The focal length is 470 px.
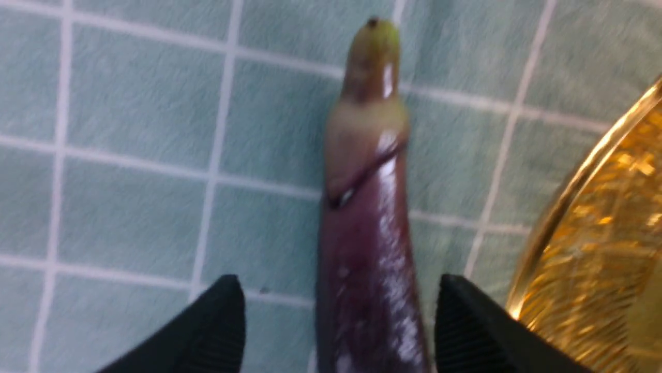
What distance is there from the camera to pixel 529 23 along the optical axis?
0.15m

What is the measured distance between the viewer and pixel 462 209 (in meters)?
0.17

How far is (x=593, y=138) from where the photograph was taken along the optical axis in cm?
16.8

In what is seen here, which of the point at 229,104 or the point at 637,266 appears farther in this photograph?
the point at 637,266

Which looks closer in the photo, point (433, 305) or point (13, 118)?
point (13, 118)

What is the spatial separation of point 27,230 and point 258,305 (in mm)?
83

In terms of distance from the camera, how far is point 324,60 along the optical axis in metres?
0.15

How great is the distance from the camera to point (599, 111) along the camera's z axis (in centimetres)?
16.5

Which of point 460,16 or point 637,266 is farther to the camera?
point 637,266

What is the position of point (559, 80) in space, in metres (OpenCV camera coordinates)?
(0.076, -0.038, 0.159)

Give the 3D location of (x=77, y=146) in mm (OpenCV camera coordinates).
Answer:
(-82, -15, 151)

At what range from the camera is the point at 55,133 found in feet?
0.49

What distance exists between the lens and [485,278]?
0.18m

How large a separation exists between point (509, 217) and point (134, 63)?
0.14m

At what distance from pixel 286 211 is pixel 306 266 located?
0.078 ft

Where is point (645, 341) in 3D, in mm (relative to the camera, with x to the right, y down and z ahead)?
(125, 59, 187)

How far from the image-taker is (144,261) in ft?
0.54

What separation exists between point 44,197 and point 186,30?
0.238ft

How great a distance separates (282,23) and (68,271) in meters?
0.11

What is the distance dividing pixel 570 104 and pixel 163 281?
0.16 metres

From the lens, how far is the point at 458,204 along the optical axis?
0.17m
